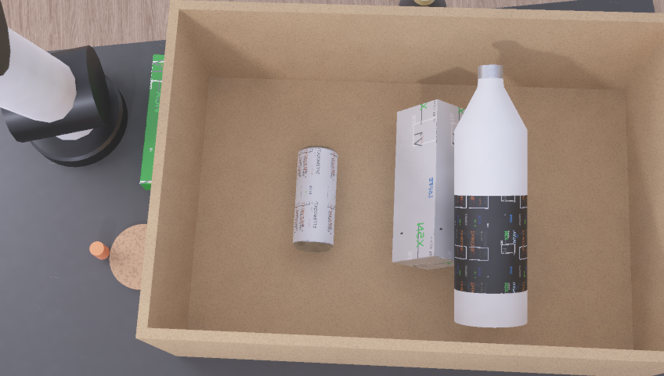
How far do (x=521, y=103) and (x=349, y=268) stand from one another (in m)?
0.33

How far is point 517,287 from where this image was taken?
1123 mm

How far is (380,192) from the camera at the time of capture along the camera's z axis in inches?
50.42

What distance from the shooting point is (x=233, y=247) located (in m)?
1.27

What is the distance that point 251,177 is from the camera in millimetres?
1294

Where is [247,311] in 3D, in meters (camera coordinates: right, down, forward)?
(-0.112, 0.162, 1.246)

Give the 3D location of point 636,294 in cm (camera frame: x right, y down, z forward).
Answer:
(38.8, 13.5, 120.6)

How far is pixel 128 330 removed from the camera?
124.9 cm

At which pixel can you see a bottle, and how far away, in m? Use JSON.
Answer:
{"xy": [490, 208], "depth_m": 1.112}

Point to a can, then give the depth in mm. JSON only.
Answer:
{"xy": [315, 199], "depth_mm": 1227}

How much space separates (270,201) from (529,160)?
1.165ft

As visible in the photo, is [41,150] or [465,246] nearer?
[465,246]

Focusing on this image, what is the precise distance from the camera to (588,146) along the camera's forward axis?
1285 mm

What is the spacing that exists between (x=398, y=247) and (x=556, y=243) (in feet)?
0.71

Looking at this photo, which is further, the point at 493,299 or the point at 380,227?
the point at 380,227

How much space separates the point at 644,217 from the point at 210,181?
22.41 inches

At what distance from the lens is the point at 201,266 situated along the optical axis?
1.26m

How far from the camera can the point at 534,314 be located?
4.034 feet

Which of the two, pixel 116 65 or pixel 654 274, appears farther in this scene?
pixel 116 65
